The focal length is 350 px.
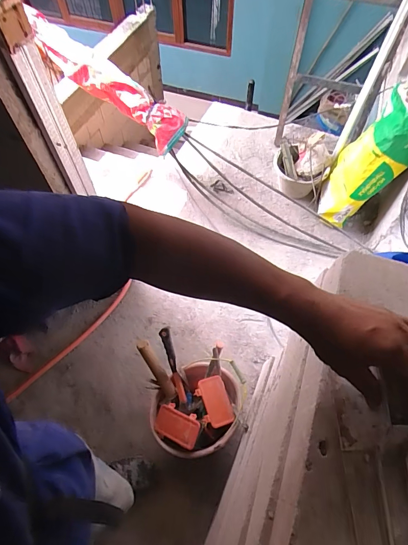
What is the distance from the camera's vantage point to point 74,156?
0.919m

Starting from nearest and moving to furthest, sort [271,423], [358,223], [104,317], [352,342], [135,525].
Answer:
[352,342] → [271,423] → [135,525] → [104,317] → [358,223]

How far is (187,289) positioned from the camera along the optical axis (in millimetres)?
383

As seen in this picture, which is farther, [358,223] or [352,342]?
[358,223]

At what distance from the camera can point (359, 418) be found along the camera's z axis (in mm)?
405

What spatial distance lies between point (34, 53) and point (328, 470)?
0.905m

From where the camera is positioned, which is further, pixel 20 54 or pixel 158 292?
pixel 158 292

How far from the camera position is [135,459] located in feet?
3.924

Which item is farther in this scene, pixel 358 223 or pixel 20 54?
pixel 358 223

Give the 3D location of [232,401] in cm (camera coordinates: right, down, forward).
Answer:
(9.2, 41.7, 112.3)

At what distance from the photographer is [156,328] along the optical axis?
1447 mm

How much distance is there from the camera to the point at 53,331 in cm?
143.4

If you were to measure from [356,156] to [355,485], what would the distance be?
55.61 inches

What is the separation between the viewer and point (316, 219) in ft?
5.479

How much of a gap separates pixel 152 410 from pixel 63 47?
1.551 metres

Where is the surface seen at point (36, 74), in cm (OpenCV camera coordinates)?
(-35.5, -41.9, 73.3)

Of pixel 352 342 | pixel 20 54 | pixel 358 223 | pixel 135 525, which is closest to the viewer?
pixel 352 342

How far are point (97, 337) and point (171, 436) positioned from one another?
0.574 meters

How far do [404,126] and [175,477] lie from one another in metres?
1.448

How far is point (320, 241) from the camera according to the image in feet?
5.188

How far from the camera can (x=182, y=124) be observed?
153.7 cm

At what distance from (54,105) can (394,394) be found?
86.9 centimetres

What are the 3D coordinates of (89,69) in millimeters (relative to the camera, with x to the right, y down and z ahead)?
(-499, -883, 1512)
